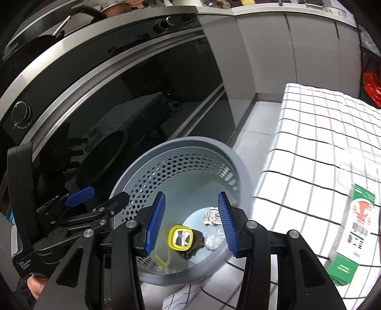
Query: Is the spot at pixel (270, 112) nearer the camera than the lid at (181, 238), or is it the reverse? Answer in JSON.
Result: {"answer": "lid at (181, 238)"}
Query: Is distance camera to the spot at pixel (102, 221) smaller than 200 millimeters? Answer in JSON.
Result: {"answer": true}
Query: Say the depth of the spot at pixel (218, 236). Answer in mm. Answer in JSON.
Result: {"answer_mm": 337}
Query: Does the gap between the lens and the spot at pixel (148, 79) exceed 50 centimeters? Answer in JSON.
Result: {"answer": false}
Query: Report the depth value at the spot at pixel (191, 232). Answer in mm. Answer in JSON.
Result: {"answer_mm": 369}
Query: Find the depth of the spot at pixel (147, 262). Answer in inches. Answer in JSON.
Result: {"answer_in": 8.2}
